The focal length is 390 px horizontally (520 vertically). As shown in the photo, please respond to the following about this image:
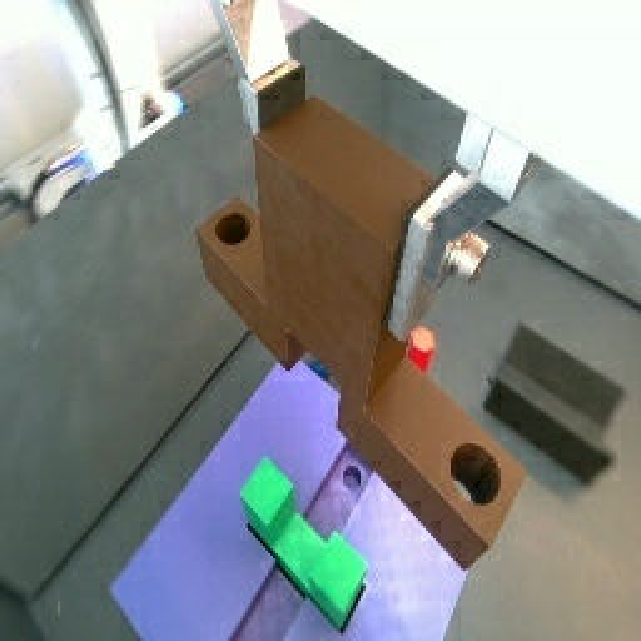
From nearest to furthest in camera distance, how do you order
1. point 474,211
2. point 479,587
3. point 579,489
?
point 474,211 → point 479,587 → point 579,489

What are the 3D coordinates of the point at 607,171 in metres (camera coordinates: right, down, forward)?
(0.046, -0.018, 0.061)

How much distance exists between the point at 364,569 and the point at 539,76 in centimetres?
26.7

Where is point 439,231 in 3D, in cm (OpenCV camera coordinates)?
(3.5, -1.9, 10.9)

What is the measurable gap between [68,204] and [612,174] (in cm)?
43.4

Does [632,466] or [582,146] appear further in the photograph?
[632,466]

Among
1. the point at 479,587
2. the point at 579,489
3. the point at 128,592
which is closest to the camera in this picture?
the point at 128,592

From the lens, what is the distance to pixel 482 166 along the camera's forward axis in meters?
0.093

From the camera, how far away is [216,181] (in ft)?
1.569

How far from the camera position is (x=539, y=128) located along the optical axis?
0.065m

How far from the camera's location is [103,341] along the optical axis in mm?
399

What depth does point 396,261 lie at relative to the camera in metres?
0.122

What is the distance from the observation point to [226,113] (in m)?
0.487

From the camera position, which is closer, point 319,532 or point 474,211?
point 474,211

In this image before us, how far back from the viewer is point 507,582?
0.366 m

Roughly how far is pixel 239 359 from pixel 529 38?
0.453 metres

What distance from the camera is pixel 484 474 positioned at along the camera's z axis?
0.580 ft

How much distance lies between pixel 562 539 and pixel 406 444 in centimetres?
32.1

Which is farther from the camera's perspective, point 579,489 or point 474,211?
point 579,489

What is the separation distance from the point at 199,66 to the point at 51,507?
79.3 cm

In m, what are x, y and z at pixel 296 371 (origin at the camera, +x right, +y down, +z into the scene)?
(-0.017, 0.038, 0.416)

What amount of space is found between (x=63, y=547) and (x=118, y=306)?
7.21 inches

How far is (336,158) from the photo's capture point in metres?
0.139
